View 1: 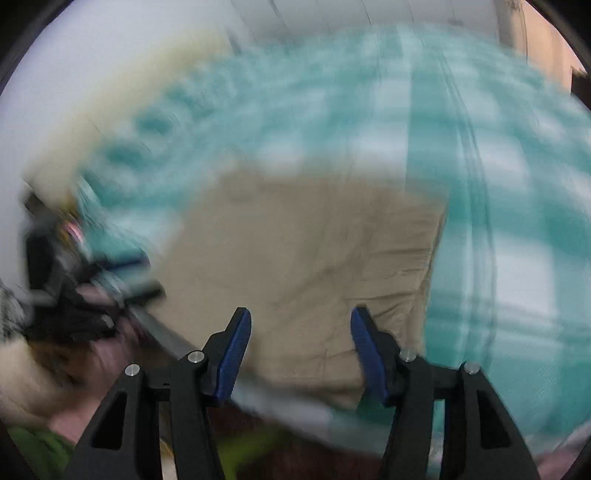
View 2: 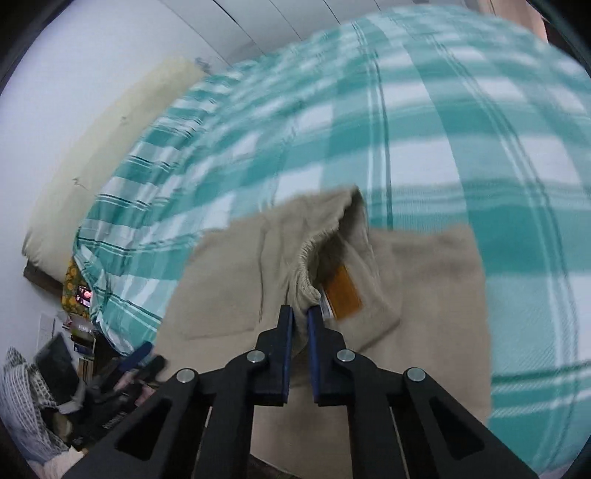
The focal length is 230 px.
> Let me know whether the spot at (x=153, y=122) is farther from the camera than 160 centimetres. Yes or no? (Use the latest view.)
no
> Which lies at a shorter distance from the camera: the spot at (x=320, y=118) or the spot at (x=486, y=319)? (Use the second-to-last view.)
the spot at (x=486, y=319)
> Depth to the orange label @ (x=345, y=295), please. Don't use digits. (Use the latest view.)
seventeen centimetres
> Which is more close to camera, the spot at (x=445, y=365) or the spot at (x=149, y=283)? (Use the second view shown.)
the spot at (x=445, y=365)
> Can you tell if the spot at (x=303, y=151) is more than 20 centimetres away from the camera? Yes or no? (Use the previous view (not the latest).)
yes
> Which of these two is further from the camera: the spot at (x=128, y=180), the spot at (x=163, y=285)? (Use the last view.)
the spot at (x=128, y=180)
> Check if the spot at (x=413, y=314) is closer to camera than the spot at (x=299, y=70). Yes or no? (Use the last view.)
yes
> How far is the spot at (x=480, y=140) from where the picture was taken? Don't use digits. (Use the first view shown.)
twenty-one centimetres
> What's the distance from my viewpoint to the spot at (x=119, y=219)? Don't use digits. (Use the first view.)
fifty-seven centimetres
